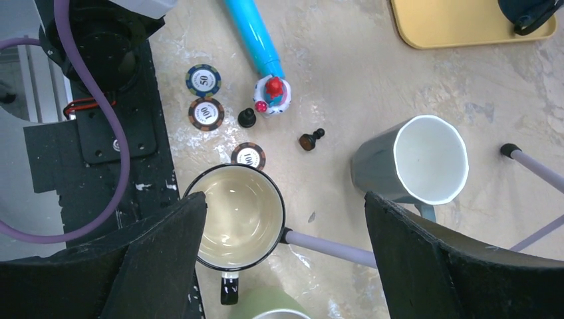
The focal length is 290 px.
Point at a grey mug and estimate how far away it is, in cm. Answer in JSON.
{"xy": [415, 160], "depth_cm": 31.7}
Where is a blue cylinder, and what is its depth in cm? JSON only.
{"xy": [253, 34], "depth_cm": 32.7}
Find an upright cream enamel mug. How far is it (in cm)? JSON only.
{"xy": [236, 215], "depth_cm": 31.8}
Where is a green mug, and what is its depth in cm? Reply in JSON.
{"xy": [279, 306], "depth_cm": 23.3}
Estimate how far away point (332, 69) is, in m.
0.38
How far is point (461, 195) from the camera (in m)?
0.40
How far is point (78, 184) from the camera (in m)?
0.28
